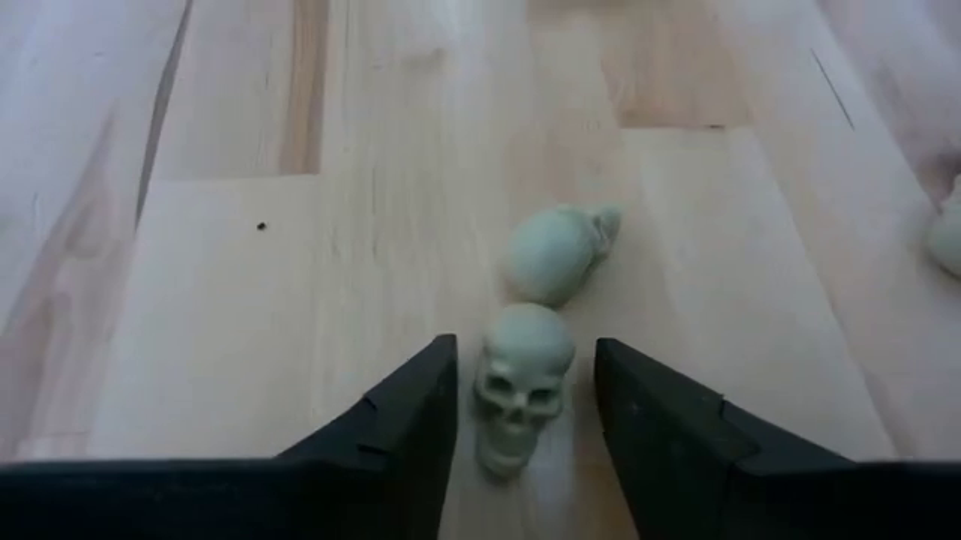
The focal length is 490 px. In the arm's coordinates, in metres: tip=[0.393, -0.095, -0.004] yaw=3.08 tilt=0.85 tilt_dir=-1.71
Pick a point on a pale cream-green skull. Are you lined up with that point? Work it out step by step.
Pale cream-green skull: pixel (524, 380)
Going straight down, the gripper lands at: (529, 359)
Gap right in the image ≈ -0.003 m
Gap up in the image ≈ -0.008 m
Image right, in the arm's axes = (cos(yaw), sin(yaw)) = (cos(3.08), sin(3.08)) = (-0.998, 0.062)
Image up, in the arm's axes = (-sin(yaw), cos(yaw)) = (-0.062, -0.998)
Move = gap right × image right + gap up × image up = -0.003 × (-0.998, 0.062) + (-0.008) × (-0.062, -0.998) = (0.003, 0.008) m
New position = tip + move = (0.393, -0.095) + (0.003, 0.008) = (0.396, -0.087) m
Distance to move = √(0.003² + 0.008²) = 0.009 m
Lined up (within 0.02 m)? 0.009 < 0.02, so yes
